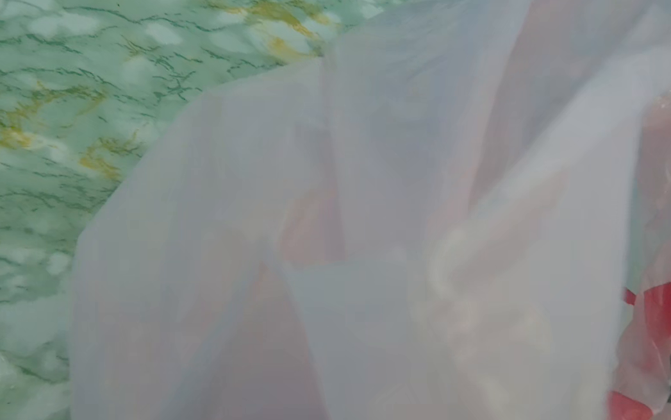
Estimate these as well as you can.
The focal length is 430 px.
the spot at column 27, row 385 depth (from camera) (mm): 163
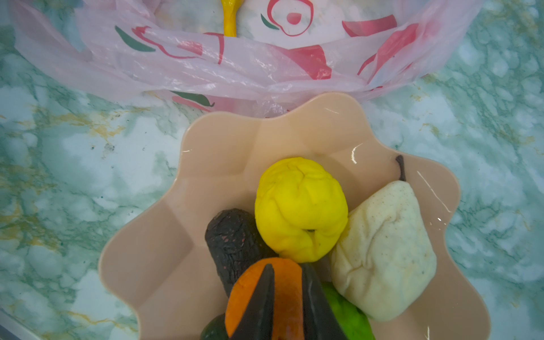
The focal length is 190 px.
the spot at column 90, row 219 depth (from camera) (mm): 177
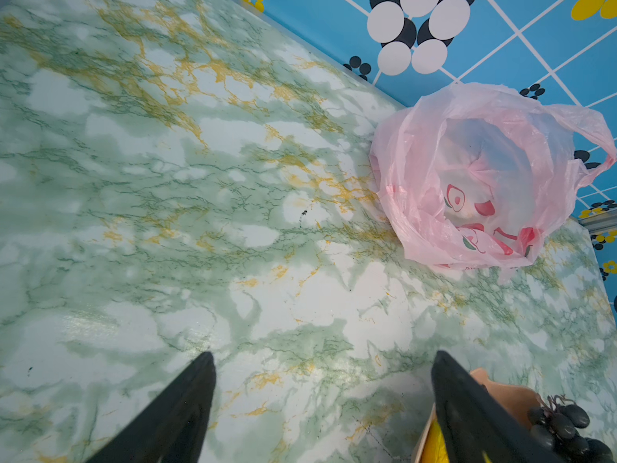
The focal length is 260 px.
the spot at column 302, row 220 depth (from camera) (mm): 313
